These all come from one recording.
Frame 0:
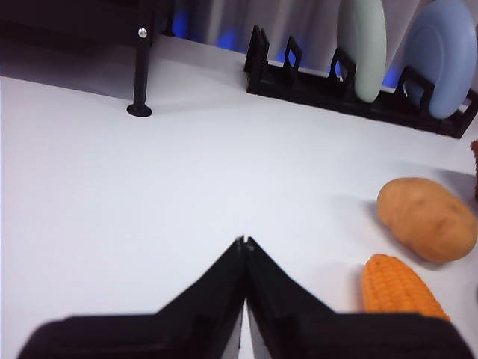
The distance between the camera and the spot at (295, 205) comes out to thirteen inches.
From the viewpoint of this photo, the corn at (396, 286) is nine inches away.
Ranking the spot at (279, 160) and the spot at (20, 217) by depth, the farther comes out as the spot at (279, 160).
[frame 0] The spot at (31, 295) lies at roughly eight inches from the camera.
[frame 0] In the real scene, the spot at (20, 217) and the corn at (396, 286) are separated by eleven inches, point to point.
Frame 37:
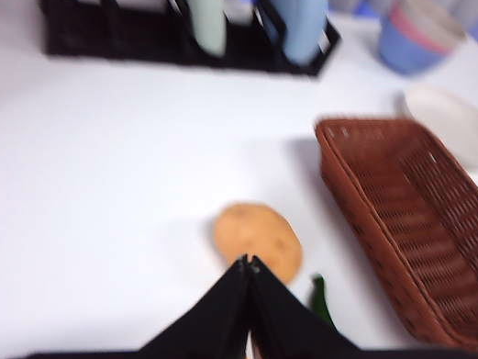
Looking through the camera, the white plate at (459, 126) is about twenty-nine inches away.
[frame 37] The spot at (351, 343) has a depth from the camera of three inches.
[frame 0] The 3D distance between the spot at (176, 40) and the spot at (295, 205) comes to twenty inches.
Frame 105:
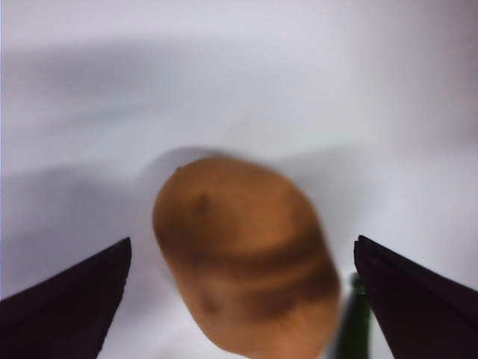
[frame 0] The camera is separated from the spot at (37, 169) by twelve inches.
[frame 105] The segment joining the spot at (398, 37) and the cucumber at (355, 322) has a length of eight inches.
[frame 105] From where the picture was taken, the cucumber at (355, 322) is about four inches away.
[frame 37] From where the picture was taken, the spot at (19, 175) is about fifteen inches away.
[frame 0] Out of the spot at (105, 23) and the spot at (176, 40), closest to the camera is the spot at (105, 23).
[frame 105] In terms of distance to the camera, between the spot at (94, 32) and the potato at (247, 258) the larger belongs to the spot at (94, 32).
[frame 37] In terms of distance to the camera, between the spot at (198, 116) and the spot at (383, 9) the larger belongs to the spot at (383, 9).
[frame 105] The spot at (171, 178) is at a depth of six inches.
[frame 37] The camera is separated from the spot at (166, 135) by nineteen inches.
